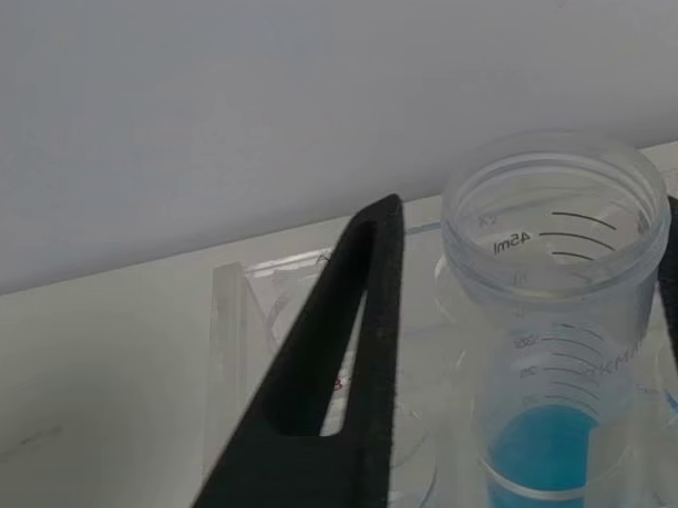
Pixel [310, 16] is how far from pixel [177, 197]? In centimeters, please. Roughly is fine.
Approximately 9 centimetres.

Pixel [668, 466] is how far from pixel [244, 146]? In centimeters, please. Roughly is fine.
Approximately 18 centimetres.

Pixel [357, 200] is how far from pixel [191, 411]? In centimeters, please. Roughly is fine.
Approximately 10 centimetres.

